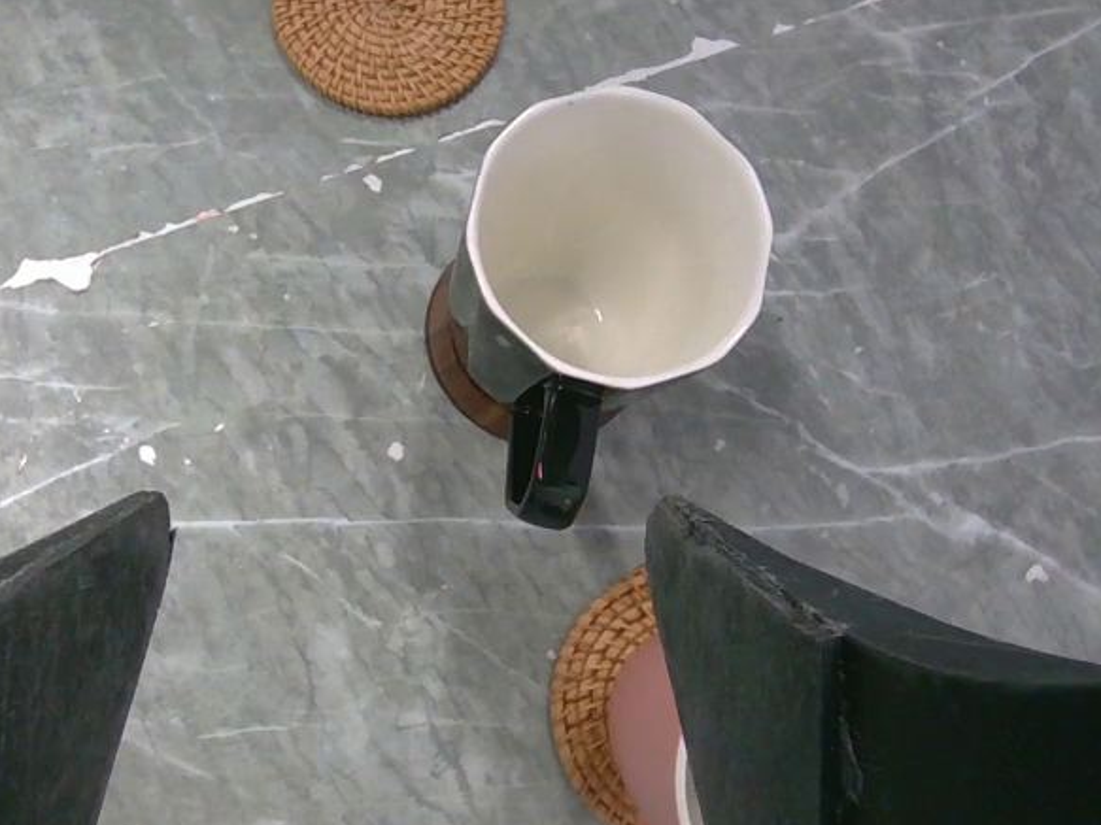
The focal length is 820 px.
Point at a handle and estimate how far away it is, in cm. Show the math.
Position in the image: (559, 403)
Edges: (538, 526), (562, 375)
Size in the image = sqrt((562 - 538)**2 + (526 - 375)**2) = 153 px
Physical size ~ 4.1 cm
Depth = focal length * physical size / size in the image = 820 * 4.1 / 153 = 22.0 cm
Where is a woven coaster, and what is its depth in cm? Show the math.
Position in the image: (386, 29)
Edges: (278, 40), (499, 40)
Size in the image = 499 - 278 = 221 px
Physical size ~ 9.4 cm
Depth = focal length * physical size / size in the image = 820 * 9.4 / 221 = 34.9 cm
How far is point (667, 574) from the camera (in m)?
0.135
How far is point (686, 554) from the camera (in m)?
0.125
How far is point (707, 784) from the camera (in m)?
0.116
